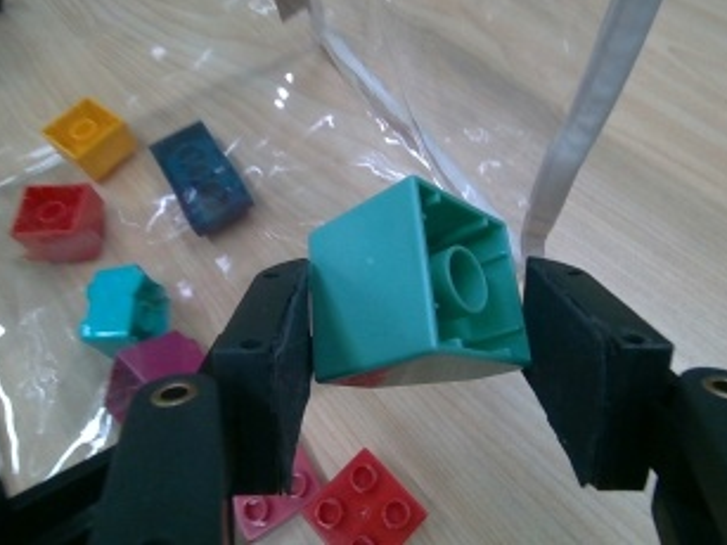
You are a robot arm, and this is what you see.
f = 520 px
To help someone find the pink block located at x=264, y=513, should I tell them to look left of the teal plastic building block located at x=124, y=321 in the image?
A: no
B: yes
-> A
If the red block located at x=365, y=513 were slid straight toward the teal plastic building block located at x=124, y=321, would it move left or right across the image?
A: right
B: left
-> B
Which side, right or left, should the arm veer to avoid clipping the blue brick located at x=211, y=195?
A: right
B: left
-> A
